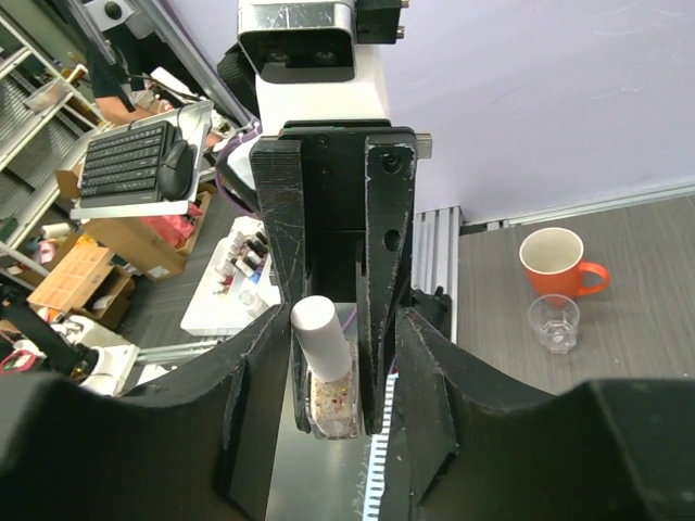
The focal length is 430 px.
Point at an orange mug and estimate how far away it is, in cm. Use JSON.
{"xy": [551, 254], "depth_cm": 61.3}
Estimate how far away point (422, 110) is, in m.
0.697
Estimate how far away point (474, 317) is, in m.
0.697
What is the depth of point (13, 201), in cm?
325.4
